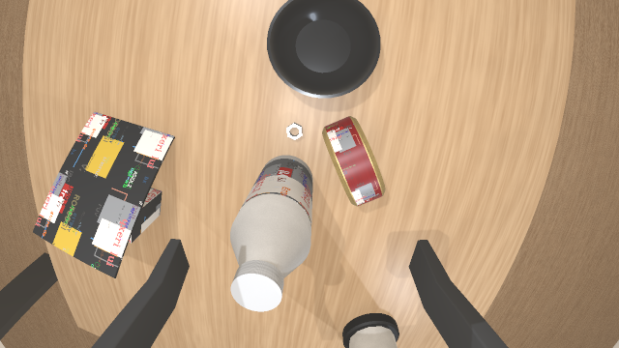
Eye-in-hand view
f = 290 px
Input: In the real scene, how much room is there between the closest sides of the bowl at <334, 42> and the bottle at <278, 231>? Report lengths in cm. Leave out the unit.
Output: 7
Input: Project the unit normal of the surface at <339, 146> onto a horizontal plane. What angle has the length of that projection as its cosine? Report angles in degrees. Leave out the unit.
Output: 50
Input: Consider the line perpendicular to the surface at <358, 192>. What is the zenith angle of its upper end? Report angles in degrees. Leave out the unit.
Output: 23
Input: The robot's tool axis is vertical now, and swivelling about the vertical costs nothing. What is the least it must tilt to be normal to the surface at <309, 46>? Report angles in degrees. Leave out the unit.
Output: 0
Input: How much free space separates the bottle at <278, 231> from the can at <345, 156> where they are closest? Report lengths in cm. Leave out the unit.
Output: 3
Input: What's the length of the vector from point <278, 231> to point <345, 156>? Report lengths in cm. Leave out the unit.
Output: 9
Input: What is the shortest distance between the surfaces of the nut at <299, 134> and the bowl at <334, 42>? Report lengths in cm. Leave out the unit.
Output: 4
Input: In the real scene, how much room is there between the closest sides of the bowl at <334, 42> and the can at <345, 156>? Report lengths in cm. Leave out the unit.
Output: 2
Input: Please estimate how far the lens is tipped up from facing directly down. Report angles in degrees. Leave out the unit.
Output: 19
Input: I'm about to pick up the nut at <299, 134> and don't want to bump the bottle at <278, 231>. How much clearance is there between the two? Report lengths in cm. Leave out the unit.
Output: 2
